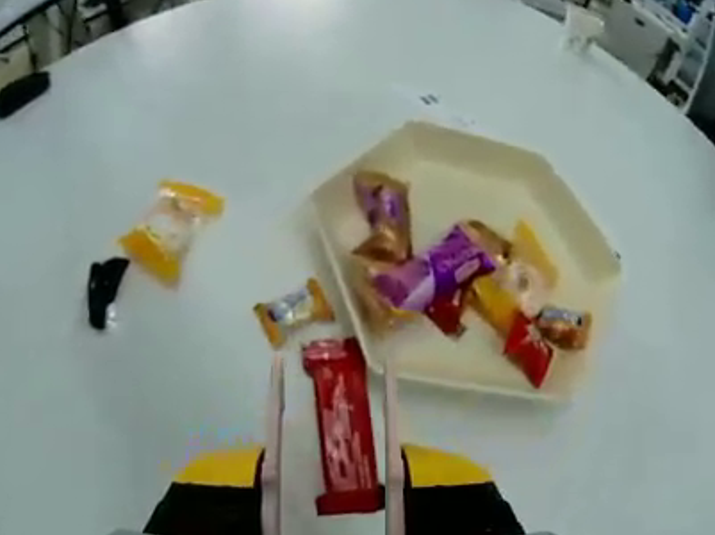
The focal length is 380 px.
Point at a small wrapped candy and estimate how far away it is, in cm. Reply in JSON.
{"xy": [293, 309], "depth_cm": 21.4}
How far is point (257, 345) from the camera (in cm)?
21.0
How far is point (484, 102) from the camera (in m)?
0.352
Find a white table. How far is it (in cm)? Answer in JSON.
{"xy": [79, 421], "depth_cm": 17.6}
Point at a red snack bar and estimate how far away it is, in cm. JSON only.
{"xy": [343, 423], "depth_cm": 17.7}
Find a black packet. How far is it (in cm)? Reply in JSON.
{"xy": [104, 293], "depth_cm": 21.3}
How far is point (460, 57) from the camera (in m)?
0.407
